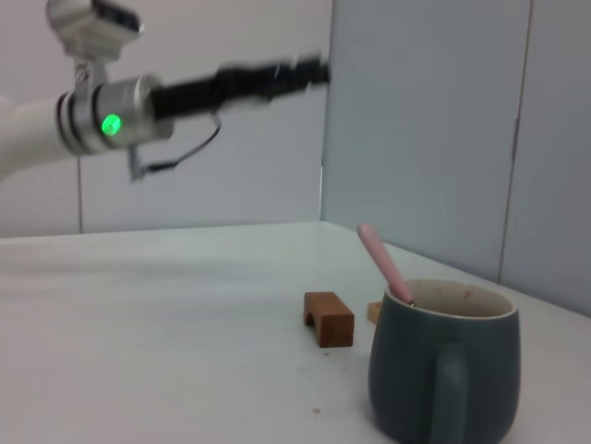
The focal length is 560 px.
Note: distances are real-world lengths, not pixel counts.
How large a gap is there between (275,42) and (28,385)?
679mm

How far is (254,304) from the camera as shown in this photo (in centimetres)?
57.1

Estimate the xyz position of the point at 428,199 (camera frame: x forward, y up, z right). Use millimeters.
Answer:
(806, 34, 182)

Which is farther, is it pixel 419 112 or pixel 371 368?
pixel 419 112

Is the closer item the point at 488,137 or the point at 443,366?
the point at 443,366

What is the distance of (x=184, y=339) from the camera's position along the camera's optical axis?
0.475 m

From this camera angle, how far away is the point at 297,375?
424 mm

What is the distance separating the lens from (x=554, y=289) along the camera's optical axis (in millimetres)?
647

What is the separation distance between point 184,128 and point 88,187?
16.8 cm

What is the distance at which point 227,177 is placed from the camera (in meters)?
0.923

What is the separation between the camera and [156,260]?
2.341ft

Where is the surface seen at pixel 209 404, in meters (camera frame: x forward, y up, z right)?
(0.375, -0.121, -0.062)

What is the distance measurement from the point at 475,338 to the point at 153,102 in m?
0.339

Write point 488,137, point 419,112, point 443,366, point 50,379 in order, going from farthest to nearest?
point 419,112, point 488,137, point 50,379, point 443,366

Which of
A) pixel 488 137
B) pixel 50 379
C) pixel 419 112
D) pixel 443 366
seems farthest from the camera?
pixel 419 112

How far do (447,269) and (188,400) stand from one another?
1.544ft

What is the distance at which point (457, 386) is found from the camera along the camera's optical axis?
293 millimetres

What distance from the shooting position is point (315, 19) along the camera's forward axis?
0.937 metres

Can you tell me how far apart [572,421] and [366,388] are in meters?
0.140

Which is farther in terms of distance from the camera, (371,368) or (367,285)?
(367,285)

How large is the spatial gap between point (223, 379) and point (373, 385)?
0.393 feet

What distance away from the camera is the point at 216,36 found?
2.844 ft

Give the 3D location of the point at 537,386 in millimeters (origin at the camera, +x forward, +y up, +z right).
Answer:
(433, -125, 181)
